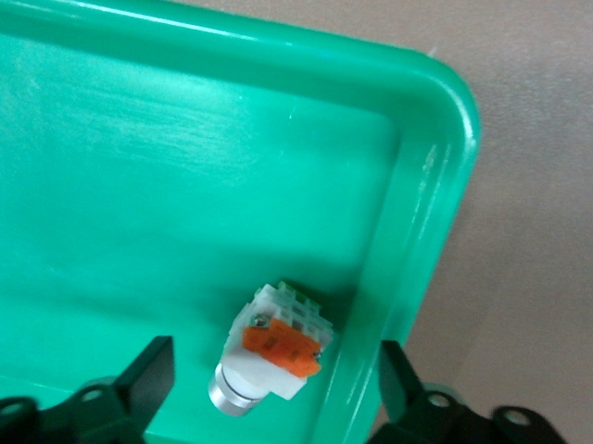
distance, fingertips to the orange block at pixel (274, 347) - 0.020 m
